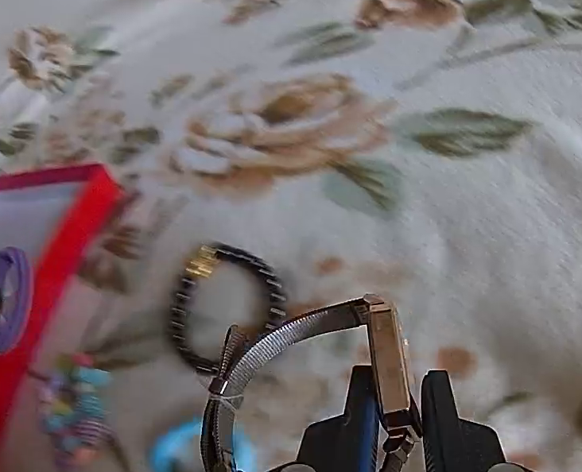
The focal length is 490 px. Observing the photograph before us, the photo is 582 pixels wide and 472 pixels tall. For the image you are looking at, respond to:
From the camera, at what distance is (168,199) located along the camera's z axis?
29.5cm

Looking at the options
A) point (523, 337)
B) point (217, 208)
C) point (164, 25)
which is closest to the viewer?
point (523, 337)

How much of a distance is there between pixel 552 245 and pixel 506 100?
0.346ft

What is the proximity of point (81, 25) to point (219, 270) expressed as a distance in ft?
1.402

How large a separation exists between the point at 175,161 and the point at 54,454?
0.195 metres

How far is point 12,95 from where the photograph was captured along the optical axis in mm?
528

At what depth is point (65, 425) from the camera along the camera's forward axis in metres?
0.204

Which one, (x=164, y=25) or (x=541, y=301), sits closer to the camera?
(x=541, y=301)

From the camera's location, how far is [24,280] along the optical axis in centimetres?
19.7

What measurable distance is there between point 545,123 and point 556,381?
0.457 ft

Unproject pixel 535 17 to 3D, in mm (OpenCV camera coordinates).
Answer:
(165, -159, 291)

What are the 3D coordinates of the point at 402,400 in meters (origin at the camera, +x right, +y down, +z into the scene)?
(0.023, 0.035, 0.099)

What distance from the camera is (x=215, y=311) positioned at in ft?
0.726

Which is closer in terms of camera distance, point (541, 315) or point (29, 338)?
point (541, 315)

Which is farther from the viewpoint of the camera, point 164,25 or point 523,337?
point 164,25

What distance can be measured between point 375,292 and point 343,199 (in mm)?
58

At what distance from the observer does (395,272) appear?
0.195m

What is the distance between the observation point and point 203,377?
0.658 feet

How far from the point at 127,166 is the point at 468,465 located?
1.056 ft

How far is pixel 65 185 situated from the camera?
0.347 metres

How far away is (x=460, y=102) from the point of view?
9.92 inches

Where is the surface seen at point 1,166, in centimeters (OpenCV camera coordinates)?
(-33.2, -7.9, 48.0)

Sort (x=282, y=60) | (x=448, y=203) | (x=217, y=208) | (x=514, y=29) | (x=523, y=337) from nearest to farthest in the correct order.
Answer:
(x=523, y=337)
(x=448, y=203)
(x=217, y=208)
(x=514, y=29)
(x=282, y=60)
